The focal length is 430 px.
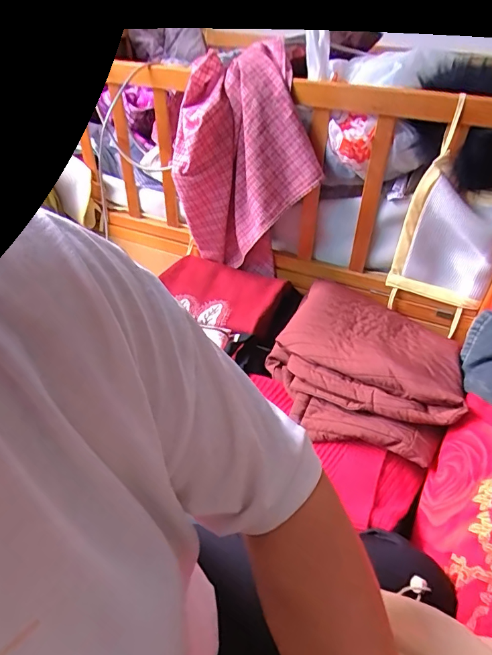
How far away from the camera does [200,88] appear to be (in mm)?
704

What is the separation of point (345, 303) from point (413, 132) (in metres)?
0.29

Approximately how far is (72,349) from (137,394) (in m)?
0.04

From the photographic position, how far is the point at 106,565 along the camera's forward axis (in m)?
0.21

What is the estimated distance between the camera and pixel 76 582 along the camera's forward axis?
19.4 centimetres

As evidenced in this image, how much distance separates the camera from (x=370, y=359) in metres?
0.65

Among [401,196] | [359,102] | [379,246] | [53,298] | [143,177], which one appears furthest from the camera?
[143,177]

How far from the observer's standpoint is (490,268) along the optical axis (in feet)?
2.35

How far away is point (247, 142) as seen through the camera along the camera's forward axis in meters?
0.71

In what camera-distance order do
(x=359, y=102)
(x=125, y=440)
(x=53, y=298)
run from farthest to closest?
(x=359, y=102)
(x=125, y=440)
(x=53, y=298)

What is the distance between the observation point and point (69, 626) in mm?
190

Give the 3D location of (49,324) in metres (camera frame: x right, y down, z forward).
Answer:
(-0.087, -0.001, 0.193)

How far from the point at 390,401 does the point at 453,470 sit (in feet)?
0.39

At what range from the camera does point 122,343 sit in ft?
0.71

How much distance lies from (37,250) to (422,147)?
0.62 metres

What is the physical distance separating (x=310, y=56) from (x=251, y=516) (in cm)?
65.6

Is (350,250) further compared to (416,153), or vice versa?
(350,250)

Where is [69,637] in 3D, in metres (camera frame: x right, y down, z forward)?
(-0.078, 0.136, 0.190)

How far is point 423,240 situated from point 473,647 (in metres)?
0.59

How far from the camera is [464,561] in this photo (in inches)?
18.86

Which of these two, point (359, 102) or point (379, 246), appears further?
point (379, 246)

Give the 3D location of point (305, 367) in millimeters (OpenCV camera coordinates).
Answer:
(93, 63, 680)

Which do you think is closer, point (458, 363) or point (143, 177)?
point (458, 363)
